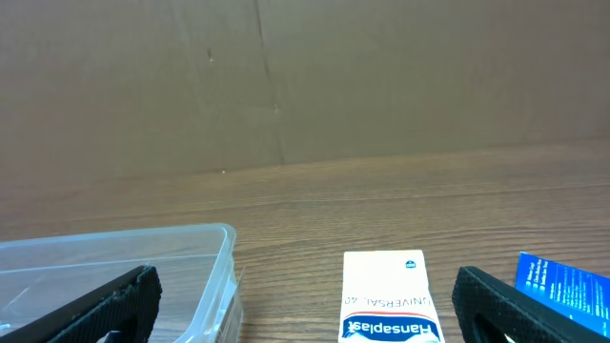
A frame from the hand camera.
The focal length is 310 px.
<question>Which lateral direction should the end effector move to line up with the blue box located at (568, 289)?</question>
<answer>right</answer>
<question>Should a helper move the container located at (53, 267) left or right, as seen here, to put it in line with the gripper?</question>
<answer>right</answer>
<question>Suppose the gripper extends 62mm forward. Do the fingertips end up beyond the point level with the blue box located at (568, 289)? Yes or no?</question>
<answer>no</answer>
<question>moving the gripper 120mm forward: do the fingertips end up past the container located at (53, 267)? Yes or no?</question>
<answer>no</answer>
